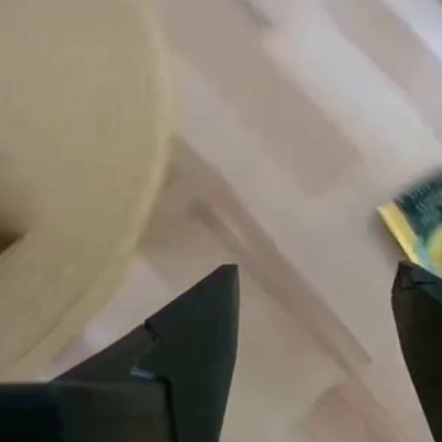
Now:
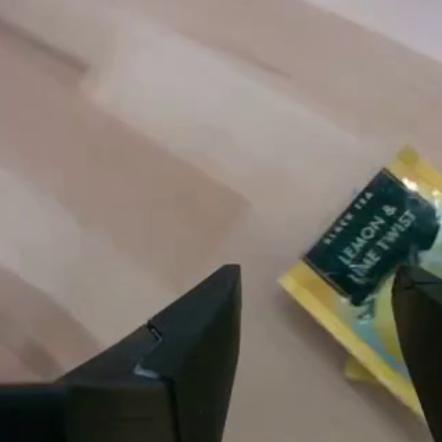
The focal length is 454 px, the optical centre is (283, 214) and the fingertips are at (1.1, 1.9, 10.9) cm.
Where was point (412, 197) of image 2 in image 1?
out of view
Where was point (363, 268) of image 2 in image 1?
[430, 217]
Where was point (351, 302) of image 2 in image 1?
[417, 235]
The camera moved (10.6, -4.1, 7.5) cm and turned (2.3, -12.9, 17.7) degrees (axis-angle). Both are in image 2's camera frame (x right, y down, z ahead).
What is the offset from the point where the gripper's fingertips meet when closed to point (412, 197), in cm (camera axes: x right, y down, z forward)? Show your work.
Same point in image 1: out of view, so can't triangulate
Depth ≈ 15.7 cm
Right of the camera = (x - centre x) · depth / focal length = (412 - 283) · 15.7 / 454 = 4.5 cm
Down from the camera = (y - centre y) · depth / focal length = (197 - 214) · 15.7 / 454 = -0.6 cm
From the fingertips = (right, down, depth) - fingertips = (4.5, -0.6, 15.7) - (1.1, 1.9, 10.9) = (3.4, -2.5, 4.8) cm
Between the fingers? no
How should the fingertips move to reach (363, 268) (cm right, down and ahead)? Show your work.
Same point in image 1: (430, 217)
Lens distortion: small
Corrected for the turn = (430, 217) rotated by (-2.3, 12.9, -17.7) degrees = (548, 170)
Parallax in x = 548 - 363 = 185 px
Pixels from centre = 548 - 283 = 265 px
Depth = (focal length · move right - pixels from centre · move ahead) / parallax = (454 · 10.6 - 265 · 7.5) / 185 = (4812.4 - 1987.5) / 185 = 2824.9 / 185 = 15.3 cm
Right of the camera = (x - centre x) · depth / focal length = (363 - 283) · 15.3 / 454 = 2.7 cm
Down from the camera = (y - centre y) · depth / focal length = (268 - 214) · 15.3 / 454 = 1.8 cm
From the fingertips = (right, down, depth) - fingertips = (2.7, 1.8, 15.3) - (1.1, 1.9, 10.9) = (1.6, -0.1, 4.4) cm
Between the fingers? no
